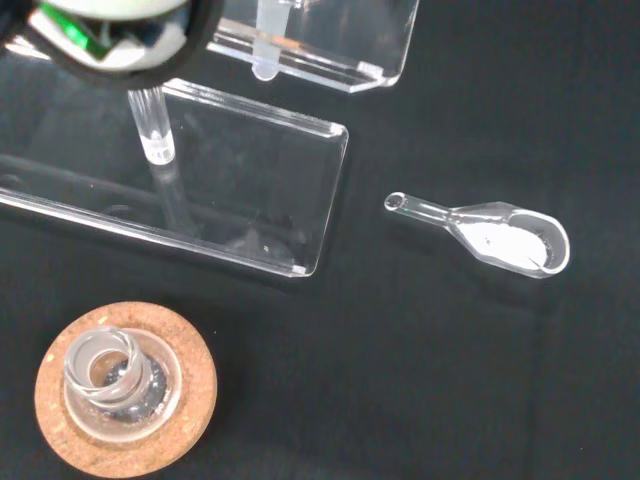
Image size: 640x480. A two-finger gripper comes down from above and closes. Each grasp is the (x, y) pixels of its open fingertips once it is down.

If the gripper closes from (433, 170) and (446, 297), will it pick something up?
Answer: No

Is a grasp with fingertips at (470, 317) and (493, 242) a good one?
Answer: No

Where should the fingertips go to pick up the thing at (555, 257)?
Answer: [[491, 271], [511, 198]]

